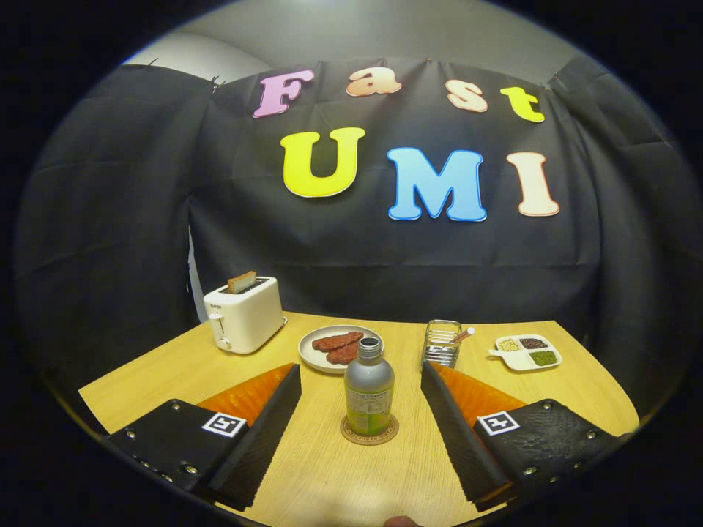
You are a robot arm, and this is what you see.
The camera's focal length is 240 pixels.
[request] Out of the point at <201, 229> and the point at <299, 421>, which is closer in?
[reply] point at <299, 421>
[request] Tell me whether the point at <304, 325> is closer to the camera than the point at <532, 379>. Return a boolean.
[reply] False
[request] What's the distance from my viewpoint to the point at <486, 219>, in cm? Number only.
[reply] 63.3
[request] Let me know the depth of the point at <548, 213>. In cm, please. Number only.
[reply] 55.7
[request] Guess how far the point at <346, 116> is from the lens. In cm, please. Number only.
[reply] 73.2
